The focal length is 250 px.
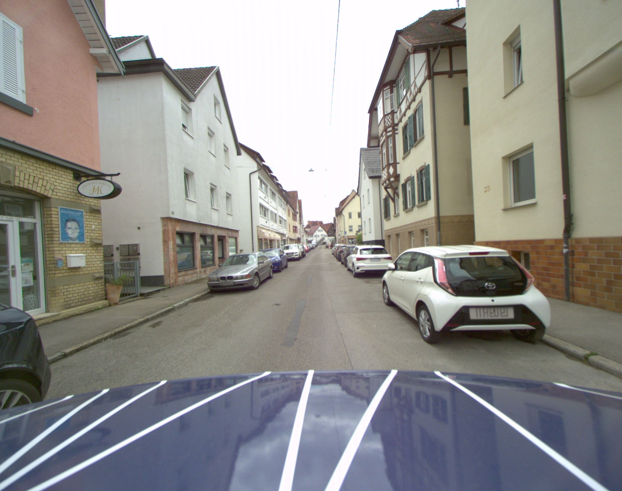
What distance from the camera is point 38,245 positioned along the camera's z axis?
5679 mm

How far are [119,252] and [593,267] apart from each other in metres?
13.9

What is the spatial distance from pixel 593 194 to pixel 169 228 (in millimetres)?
12427

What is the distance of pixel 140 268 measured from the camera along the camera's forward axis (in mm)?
9955

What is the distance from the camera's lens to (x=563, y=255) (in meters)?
5.08

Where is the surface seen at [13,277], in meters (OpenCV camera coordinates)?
(-7.77, 0.84, 6.45)

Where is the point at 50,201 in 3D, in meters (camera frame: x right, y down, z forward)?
(-6.12, -1.03, 5.81)

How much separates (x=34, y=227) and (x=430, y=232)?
1339cm

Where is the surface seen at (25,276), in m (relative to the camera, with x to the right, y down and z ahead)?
(-6.37, 0.70, 5.51)

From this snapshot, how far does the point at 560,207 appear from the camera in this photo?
204 inches

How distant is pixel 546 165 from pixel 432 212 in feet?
19.4

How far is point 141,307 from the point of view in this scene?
24.7ft

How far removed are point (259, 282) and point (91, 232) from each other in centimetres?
522

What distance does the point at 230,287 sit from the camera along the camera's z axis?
8569mm

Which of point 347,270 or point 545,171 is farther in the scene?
point 347,270

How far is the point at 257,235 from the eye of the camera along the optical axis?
23674 millimetres

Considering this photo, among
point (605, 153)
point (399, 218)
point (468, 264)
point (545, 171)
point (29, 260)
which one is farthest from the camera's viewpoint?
point (399, 218)

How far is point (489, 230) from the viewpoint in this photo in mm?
7393

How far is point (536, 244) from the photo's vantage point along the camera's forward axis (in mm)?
5740

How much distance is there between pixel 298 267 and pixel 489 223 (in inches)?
488

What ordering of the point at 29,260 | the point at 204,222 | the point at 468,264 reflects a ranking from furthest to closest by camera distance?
the point at 204,222, the point at 29,260, the point at 468,264

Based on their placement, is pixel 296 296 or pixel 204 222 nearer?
pixel 296 296

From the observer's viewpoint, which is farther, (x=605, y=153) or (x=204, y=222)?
(x=204, y=222)
